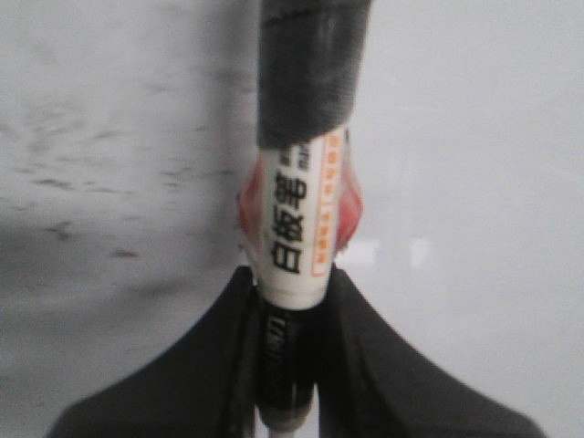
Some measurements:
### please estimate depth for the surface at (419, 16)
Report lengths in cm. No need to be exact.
12 centimetres

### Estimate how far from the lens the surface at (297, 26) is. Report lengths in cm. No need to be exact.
7 centimetres

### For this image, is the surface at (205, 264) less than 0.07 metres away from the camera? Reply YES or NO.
NO

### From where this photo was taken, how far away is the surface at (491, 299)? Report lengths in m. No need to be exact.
0.18 metres

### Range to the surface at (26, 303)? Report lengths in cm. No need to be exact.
15 centimetres

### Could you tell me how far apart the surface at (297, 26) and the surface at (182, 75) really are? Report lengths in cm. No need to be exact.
5 centimetres

